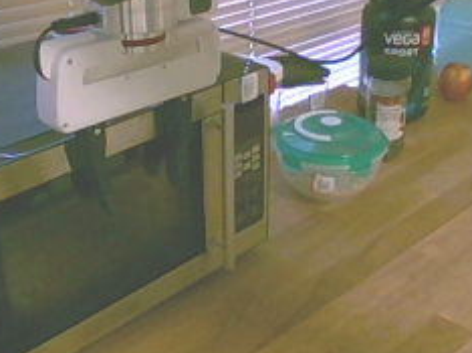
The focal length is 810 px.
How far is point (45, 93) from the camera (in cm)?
69.4
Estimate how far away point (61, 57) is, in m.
0.679
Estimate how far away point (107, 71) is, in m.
0.721
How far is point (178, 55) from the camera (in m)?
0.774
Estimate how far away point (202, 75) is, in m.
0.805
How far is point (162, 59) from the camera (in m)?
0.760
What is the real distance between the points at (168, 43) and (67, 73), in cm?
11.7
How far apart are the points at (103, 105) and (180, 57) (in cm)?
9.7
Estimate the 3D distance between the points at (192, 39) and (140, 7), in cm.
9.9
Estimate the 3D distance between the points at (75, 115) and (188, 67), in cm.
13.6
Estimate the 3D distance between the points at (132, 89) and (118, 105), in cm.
2.1
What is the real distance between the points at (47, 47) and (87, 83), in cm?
4.8
